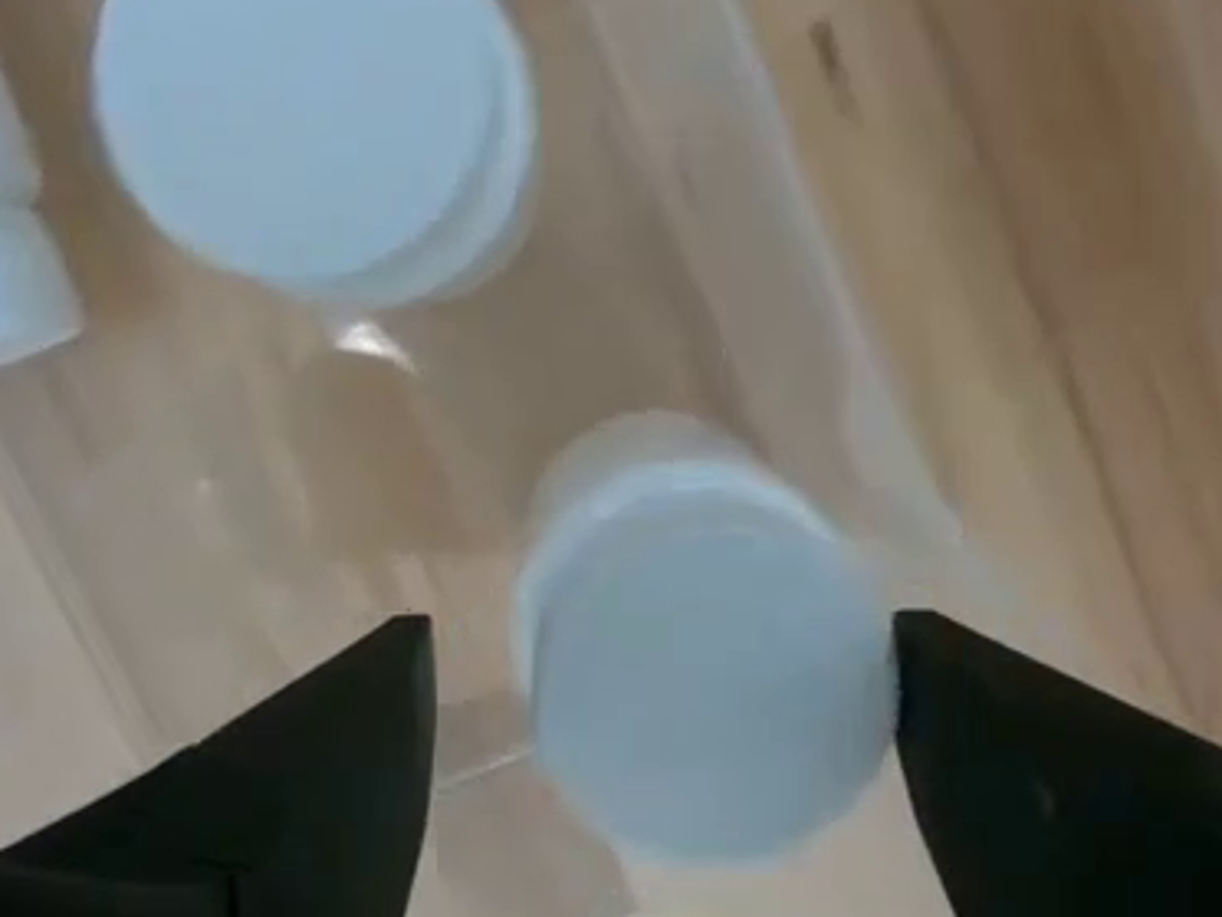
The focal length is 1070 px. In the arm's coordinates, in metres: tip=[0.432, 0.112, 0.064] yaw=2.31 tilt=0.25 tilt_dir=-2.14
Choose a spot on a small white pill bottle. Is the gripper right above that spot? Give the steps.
Small white pill bottle: at (704, 665)
Going straight down, the gripper lands at: (674, 663)
Gap right in the image ≈ 0.003 m
Gap up in the image ≈ 0.002 m
Image right, in the arm's axes = (cos(yaw), sin(yaw)) = (cos(2.31), sin(2.31)) = (-0.674, 0.739)
Image up, in the arm's axes = (-sin(yaw), cos(yaw)) = (-0.739, -0.674)
Move = gap right * image right + gap up * image up = 0.003 * (-0.674, 0.739) + 0.002 * (-0.739, -0.674) = (-0.004, 0.001) m
Target = tip + move = (0.432, 0.112) + (-0.004, 0.001) = (0.428, 0.113) m
Distance to move = sqrt((-0.004)^2 + 0.001^2) = 0.004 m
Lined up (within 0.02 m)? 0.004 < 0.02, so yes
